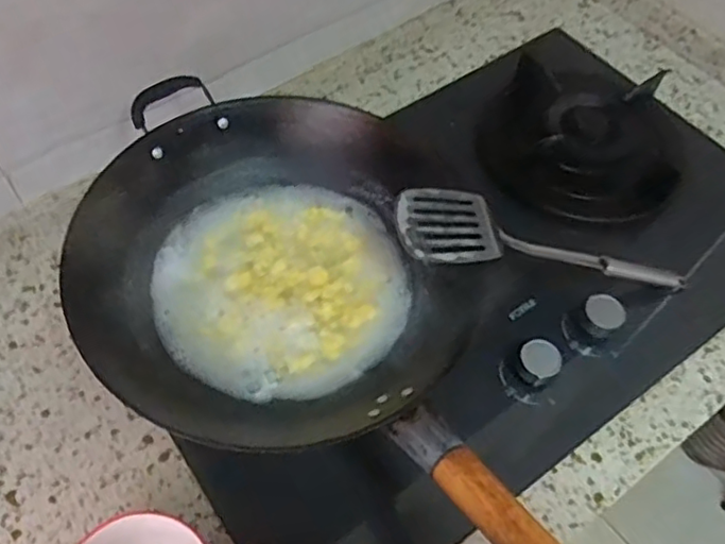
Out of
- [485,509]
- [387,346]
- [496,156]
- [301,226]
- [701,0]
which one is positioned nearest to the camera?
[485,509]

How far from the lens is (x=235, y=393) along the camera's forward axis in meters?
0.549

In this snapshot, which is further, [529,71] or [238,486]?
[529,71]

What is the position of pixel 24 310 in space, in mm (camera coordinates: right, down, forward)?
(-362, 42, 685)

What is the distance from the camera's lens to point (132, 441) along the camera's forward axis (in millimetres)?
622

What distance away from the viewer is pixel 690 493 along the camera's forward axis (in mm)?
1429

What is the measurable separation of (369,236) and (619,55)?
0.535m

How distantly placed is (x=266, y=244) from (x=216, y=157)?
0.102 m

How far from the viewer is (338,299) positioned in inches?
23.93

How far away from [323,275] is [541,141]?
1.104 feet

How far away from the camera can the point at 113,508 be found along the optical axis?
587mm

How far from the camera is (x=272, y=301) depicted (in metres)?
0.605

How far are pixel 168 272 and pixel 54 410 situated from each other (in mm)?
183

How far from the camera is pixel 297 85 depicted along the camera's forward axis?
834mm

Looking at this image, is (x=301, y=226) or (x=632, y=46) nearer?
(x=301, y=226)

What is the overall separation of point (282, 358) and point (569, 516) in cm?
29.8

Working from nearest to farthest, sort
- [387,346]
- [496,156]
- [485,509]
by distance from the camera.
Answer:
[485,509], [387,346], [496,156]

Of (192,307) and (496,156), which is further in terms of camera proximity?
(496,156)

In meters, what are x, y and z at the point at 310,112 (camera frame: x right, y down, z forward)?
(-0.052, -0.159, 0.655)

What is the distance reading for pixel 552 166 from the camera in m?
0.794

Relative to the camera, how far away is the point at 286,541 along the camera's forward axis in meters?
0.596

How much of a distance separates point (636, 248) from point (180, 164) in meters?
0.543

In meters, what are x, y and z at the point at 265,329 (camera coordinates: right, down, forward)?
(-0.087, 0.052, 0.587)
